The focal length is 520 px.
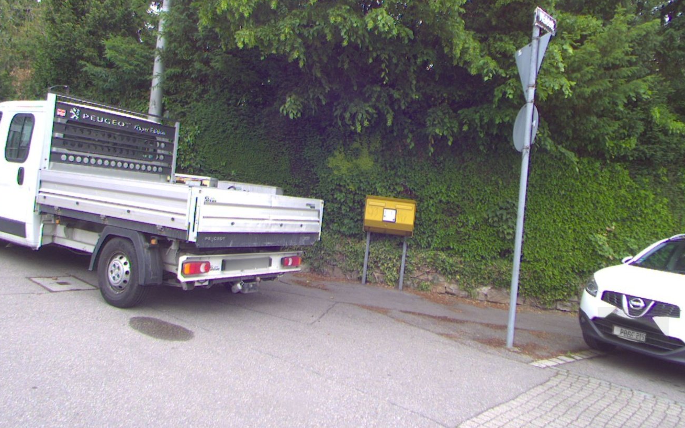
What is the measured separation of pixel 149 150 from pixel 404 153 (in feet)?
13.7

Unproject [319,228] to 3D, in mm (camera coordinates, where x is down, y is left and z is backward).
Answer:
(170, 284, -6518)

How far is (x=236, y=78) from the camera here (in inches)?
342

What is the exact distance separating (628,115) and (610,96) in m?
1.46

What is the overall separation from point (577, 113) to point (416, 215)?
117 inches

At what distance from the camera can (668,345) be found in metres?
5.63

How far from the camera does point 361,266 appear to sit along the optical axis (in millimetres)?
9178

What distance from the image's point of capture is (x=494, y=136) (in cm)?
888

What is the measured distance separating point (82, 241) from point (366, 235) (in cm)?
456

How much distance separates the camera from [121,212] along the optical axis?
5389 millimetres

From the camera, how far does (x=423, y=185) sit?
892 centimetres

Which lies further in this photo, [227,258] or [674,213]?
[674,213]

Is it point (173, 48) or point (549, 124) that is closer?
point (549, 124)

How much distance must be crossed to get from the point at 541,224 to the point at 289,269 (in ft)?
15.6

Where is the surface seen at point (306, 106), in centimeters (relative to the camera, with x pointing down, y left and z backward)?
(-174, 59, -860)

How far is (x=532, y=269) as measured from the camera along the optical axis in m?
8.97

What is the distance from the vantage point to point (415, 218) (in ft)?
28.7

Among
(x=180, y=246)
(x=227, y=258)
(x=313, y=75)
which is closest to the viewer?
(x=180, y=246)

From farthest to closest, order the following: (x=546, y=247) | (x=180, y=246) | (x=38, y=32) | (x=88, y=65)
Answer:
(x=38, y=32), (x=88, y=65), (x=546, y=247), (x=180, y=246)

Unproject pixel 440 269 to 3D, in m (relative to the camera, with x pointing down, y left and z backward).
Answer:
(0.92, -1.71, -9.08)

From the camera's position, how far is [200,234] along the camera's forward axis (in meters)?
4.93

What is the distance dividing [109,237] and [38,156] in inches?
66.5
